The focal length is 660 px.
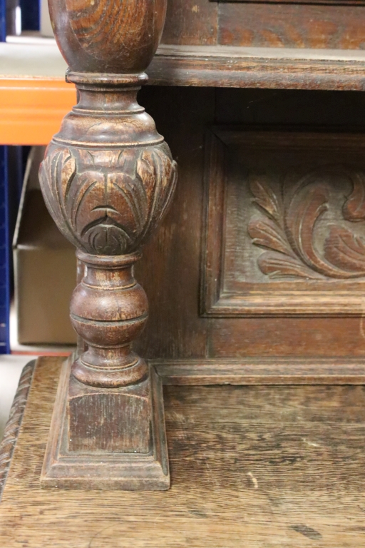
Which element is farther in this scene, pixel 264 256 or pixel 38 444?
pixel 264 256

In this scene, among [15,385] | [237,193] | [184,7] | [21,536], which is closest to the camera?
[21,536]

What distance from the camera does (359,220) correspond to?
39.8 inches

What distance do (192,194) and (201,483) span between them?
1.31 ft

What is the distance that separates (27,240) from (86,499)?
0.82 metres

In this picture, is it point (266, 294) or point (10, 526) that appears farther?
point (266, 294)

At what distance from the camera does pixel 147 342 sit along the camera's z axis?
1.01m

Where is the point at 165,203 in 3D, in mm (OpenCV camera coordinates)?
(-18, -75, 700)

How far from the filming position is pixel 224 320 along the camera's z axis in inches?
39.7

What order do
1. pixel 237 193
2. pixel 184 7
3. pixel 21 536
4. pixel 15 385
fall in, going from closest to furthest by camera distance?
1. pixel 21 536
2. pixel 184 7
3. pixel 237 193
4. pixel 15 385

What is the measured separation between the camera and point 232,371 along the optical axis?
101 cm

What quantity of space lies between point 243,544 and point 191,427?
0.74 ft

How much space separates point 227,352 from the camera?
3.36 ft

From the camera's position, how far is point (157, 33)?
2.16 feet

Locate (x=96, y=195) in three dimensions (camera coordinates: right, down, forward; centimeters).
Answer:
(-9, -8, 65)

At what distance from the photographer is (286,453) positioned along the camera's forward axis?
0.84m

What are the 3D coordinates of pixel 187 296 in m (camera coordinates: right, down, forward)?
(0.01, 0.03, 0.99)

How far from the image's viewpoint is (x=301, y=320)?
1023 mm

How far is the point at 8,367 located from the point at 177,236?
2.32ft

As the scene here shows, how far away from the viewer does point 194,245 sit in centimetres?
97

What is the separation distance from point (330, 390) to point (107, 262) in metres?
0.47

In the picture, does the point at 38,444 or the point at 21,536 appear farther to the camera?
the point at 38,444

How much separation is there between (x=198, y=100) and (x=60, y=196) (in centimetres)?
32
